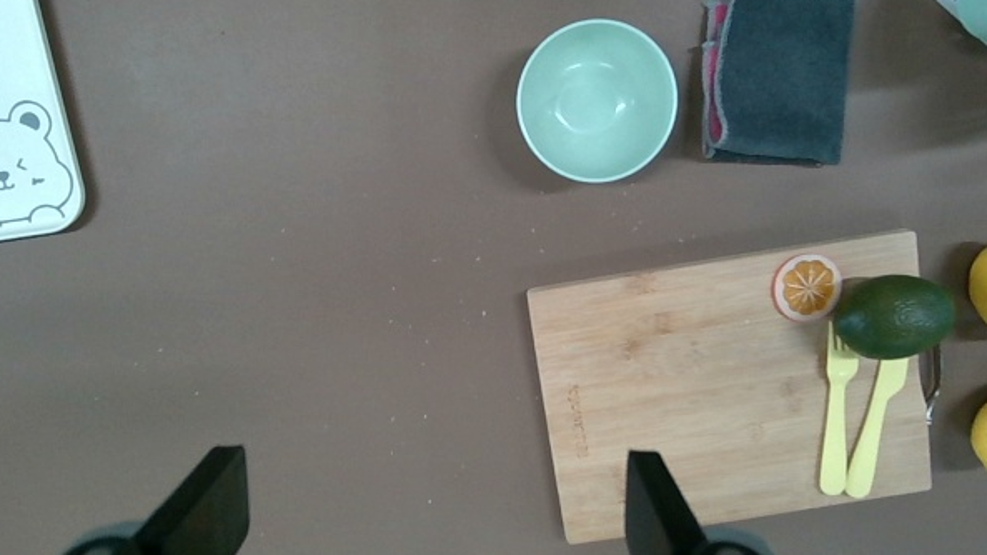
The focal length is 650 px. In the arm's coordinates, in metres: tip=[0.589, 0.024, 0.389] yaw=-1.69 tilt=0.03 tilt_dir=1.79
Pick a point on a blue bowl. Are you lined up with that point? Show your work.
Blue bowl: pixel (598, 85)
Where the gripper would land: (478, 244)
Gap right in the image ≈ 0.097 m
Gap up in the image ≈ 0.129 m
Image right, in the arm's axes = (cos(yaw), sin(yaw)) = (cos(-1.69), sin(-1.69)) = (-0.119, -0.993)
Image up, in the arm's axes = (-sin(yaw), cos(yaw)) = (0.993, -0.119)
Move = gap right · image right + gap up · image up = 0.097 · (-0.119, -0.993) + 0.129 · (0.993, -0.119) = (0.117, -0.112) m
New position = tip + move = (0.589, 0.024) + (0.117, -0.112) = (0.706, -0.088) m
Length of the move = √(0.117² + (-0.112)²) = 0.162 m
Lined up (within 0.02 m)? 0.162 ≥ 0.02, so no
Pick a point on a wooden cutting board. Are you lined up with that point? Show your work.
Wooden cutting board: pixel (678, 362)
Where the gripper would land: (478, 244)
Gap right in the image ≈ 0.170 m
Gap up in the image ≈ -0.101 m
Image right, in the arm's axes = (cos(yaw), sin(yaw)) = (cos(-1.69), sin(-1.69)) = (-0.119, -0.993)
Image up, in the arm's axes = (-sin(yaw), cos(yaw)) = (0.993, -0.119)
Move = gap right · image right + gap up · image up = 0.170 · (-0.119, -0.993) + (-0.101) · (0.993, -0.119) = (-0.121, -0.157) m
New position = tip + move = (0.589, 0.024) + (-0.121, -0.157) = (0.468, -0.133) m
Length of the move = √((-0.121)² + (-0.157)²) = 0.198 m
Lined up (within 0.02 m)? 0.198 ≥ 0.02, so no
